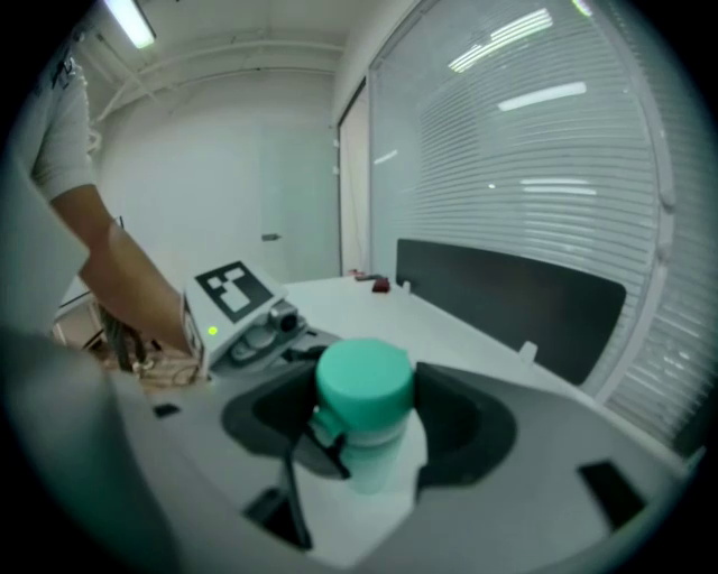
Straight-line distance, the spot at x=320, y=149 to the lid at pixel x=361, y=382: 2.33 m.
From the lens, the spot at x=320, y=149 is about 1.66 m away.
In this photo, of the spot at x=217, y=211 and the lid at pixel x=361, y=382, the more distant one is the spot at x=217, y=211.
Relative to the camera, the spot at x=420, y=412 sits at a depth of 0.08 m.
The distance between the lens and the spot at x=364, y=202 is 2.07 m.
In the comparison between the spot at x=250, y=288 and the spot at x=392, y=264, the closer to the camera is the spot at x=250, y=288.
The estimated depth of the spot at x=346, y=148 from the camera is 1.72 m.
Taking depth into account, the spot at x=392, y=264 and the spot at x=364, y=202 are 1.46 m apart.
